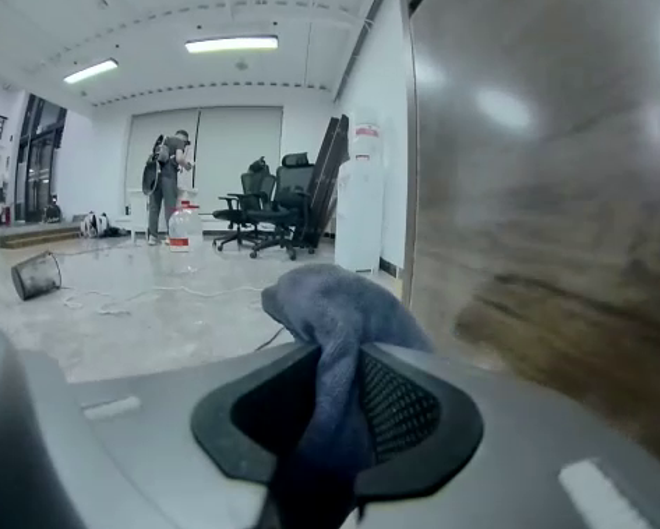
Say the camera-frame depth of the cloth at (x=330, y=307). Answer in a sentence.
The camera sees the cloth at (x=330, y=307) at a depth of 105 millimeters.
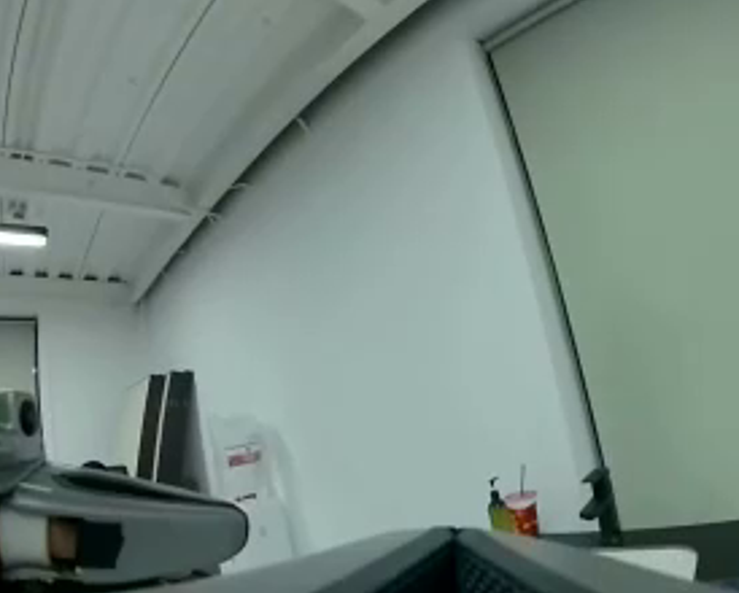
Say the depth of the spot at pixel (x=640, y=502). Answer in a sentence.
The camera sees the spot at pixel (x=640, y=502) at a depth of 920 millimeters.
